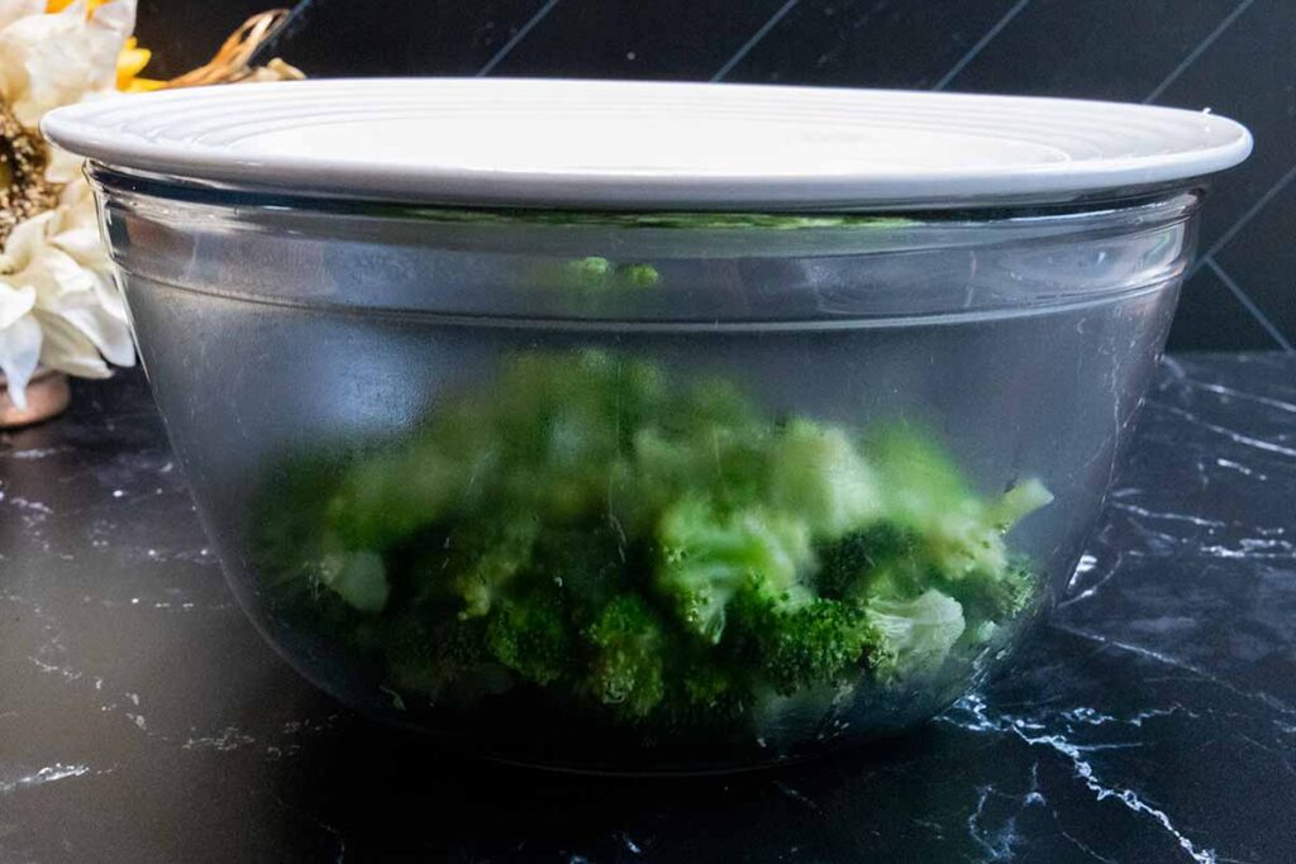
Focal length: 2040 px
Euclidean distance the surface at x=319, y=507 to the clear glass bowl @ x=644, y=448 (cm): 7.1
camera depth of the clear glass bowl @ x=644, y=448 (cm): 39.1
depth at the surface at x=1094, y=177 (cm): 38.0
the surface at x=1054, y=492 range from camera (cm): 43.1
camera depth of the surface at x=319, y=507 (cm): 41.6
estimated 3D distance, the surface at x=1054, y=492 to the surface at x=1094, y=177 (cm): 7.8
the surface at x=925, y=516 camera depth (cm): 40.8
